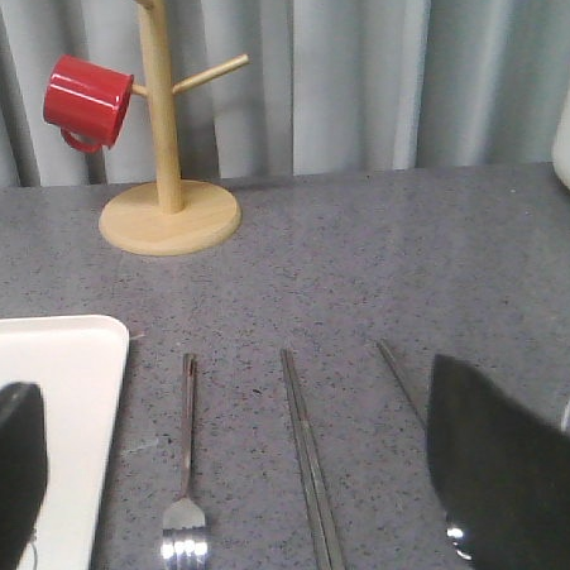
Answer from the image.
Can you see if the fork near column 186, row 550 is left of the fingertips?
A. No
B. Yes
B
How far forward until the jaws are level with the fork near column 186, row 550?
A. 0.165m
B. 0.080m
A
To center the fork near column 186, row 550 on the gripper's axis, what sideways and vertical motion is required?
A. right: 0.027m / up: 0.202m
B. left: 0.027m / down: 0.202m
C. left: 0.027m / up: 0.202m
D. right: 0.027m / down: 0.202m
B
